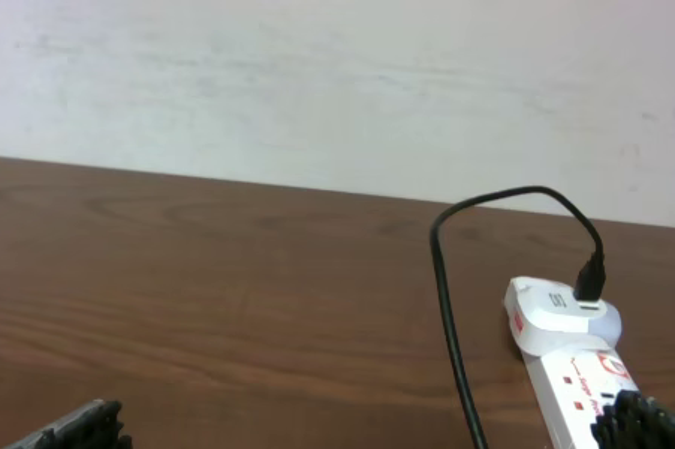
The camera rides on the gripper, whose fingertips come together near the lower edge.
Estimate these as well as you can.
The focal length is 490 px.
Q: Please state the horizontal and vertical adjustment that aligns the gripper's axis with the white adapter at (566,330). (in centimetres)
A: Right: 14.4 centimetres, down: 10.2 centimetres
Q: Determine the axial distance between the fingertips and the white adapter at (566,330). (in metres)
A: Roughly 0.207 metres
